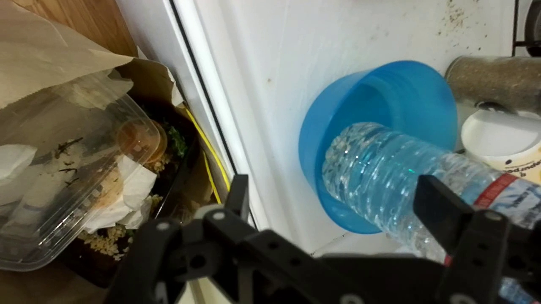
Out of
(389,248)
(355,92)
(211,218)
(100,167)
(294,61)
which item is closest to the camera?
(211,218)

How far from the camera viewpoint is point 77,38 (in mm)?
382

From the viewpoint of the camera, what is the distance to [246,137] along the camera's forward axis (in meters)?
0.206

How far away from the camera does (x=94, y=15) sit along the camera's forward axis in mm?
943

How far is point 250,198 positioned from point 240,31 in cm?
11.1

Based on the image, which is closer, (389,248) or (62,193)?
(389,248)

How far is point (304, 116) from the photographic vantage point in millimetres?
220

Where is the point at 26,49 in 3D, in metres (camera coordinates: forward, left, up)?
(0.291, 0.231, 0.097)

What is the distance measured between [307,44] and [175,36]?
0.347 feet

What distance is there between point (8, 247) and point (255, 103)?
1.120 ft

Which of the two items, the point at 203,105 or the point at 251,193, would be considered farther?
the point at 203,105

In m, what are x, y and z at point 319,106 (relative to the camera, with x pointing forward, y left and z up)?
(0.207, -0.031, 0.031)

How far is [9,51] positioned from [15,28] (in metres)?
0.097

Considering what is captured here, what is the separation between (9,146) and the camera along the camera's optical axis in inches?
11.21

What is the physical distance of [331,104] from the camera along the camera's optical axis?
19.4cm

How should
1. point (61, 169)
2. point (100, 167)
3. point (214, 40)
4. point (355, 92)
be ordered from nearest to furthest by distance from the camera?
point (214, 40) → point (355, 92) → point (61, 169) → point (100, 167)

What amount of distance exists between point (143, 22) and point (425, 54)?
1.109 feet

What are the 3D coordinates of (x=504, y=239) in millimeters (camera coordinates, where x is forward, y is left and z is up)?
(98, -73, -27)

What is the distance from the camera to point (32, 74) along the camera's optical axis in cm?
25.2

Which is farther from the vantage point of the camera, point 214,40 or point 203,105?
point 203,105

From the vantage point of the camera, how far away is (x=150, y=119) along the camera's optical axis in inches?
15.61

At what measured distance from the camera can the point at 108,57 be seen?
297mm

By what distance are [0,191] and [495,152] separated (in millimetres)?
478
